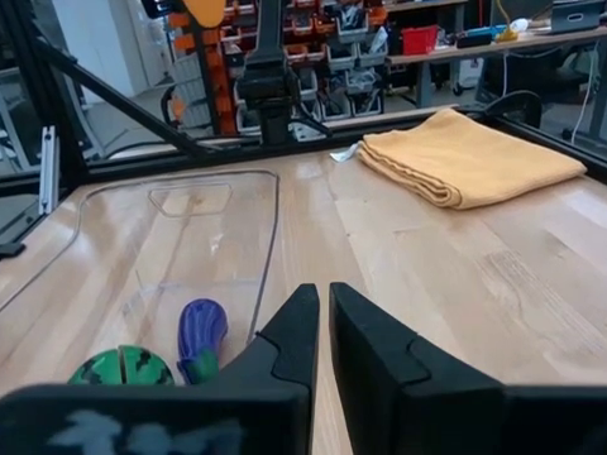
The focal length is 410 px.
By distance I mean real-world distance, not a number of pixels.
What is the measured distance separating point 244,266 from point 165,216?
0.542ft

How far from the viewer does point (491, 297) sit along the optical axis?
1.013 ft

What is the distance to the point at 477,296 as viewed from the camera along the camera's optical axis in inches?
12.27

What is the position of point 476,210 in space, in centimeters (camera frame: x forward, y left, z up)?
(42.5, -17.1, 1.7)

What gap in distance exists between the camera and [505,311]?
0.965 ft

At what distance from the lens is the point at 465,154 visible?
521mm

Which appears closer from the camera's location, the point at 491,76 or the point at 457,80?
the point at 491,76

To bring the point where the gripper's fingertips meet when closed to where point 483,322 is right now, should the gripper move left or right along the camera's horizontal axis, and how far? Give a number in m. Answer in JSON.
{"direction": "right", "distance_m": 0.118}

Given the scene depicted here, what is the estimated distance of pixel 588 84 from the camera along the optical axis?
211.4 centimetres

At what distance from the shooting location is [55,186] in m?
0.553

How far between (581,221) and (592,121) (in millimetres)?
2179

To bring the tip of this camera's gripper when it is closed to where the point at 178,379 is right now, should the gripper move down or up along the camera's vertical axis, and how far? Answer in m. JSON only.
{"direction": "down", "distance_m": 0.081}

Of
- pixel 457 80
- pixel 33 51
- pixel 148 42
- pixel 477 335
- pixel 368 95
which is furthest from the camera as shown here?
pixel 148 42

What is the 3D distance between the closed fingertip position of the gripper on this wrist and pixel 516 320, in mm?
228

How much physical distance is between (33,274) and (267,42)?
1.486 ft

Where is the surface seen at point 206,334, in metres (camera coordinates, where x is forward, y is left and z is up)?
(0.263, 0.062, -0.069)

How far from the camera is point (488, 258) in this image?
352mm

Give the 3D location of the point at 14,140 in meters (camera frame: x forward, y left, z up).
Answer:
(1.773, 1.301, 0.390)

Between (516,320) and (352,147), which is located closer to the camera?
(516,320)

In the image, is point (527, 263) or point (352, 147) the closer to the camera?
point (527, 263)

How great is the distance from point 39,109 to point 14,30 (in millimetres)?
101

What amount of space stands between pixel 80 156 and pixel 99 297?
34.2 cm

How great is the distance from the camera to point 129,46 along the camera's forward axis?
11.351 ft

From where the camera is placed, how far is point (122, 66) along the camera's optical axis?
3.461 metres

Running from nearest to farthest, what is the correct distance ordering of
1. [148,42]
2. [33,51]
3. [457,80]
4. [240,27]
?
[33,51], [240,27], [457,80], [148,42]

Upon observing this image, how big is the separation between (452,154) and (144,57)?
3676 millimetres

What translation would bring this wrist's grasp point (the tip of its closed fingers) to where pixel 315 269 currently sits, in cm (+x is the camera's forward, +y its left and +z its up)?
(25.2, -0.6, -1.8)
